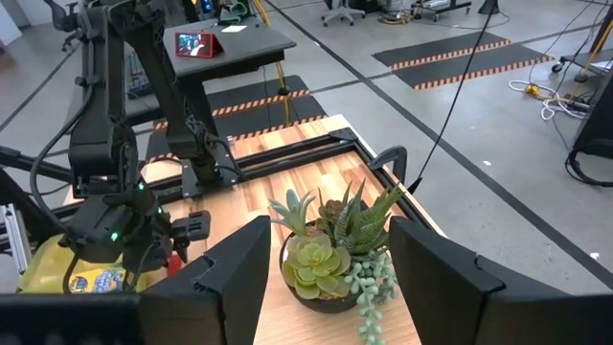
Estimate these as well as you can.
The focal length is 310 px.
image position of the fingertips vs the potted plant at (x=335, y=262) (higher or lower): higher
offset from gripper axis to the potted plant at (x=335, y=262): right 0.021 m / down 0.131 m
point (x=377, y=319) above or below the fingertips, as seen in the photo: below
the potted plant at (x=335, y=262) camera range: 0.303 m
